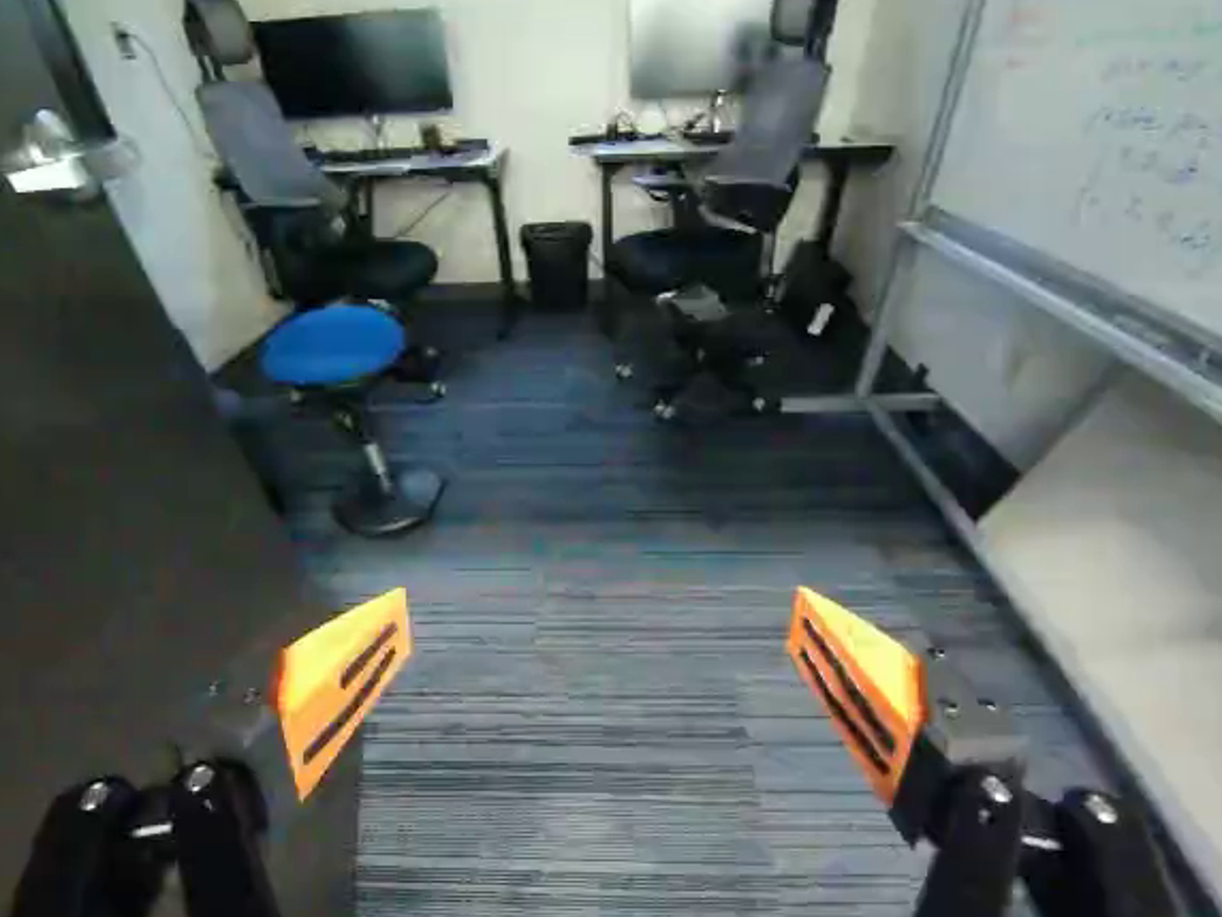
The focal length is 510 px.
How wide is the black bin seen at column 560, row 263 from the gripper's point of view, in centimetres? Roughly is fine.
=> 32 cm, roughly.
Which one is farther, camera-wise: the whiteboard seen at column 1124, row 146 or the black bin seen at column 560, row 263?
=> the black bin
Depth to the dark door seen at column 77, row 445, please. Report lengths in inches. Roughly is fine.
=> About 17 in from the camera.
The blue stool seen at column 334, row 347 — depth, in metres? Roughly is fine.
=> It's about 1.19 m away.
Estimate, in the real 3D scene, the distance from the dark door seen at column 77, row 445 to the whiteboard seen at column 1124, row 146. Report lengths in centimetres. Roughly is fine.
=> I get 151 cm.
